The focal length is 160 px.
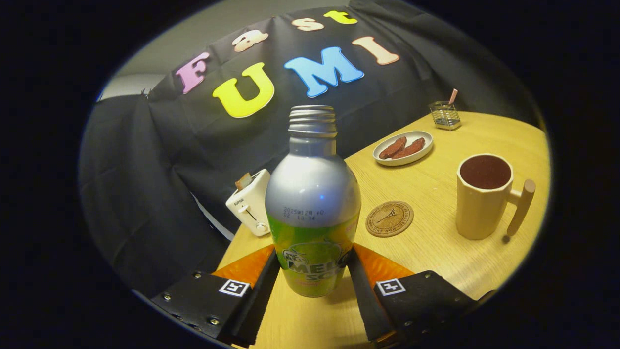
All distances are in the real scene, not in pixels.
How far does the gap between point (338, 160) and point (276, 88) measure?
715mm

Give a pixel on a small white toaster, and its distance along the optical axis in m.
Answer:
(250,202), 0.370 m

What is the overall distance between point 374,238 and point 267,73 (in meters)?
0.830

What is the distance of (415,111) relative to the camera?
2.212 ft

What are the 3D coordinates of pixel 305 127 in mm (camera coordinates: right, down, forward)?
(-3, -30, 86)

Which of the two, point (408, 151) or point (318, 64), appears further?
point (318, 64)

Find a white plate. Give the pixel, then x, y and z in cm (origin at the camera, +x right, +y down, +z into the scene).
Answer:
(403, 147), at (29.9, -10.3, 45.6)

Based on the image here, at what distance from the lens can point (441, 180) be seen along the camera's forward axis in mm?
258

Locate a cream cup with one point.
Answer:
(483, 195)

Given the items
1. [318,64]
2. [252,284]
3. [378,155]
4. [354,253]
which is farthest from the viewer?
[318,64]

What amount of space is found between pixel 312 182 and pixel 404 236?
0.223m

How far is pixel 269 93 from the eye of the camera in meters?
0.636

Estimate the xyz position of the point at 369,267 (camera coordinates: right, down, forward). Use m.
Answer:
(0.041, 0.074, 0.089)

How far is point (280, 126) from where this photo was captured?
0.681 m

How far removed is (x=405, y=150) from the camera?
0.422 meters

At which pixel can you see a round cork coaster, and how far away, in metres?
(389, 219), 0.259 metres

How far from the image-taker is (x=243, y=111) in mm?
649

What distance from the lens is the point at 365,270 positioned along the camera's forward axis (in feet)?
0.285

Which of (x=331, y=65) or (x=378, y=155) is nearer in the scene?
(x=378, y=155)

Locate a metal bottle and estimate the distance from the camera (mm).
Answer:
(312, 195), 83 mm

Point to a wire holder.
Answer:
(444,115)

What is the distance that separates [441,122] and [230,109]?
88.7 cm

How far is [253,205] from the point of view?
37.3 centimetres
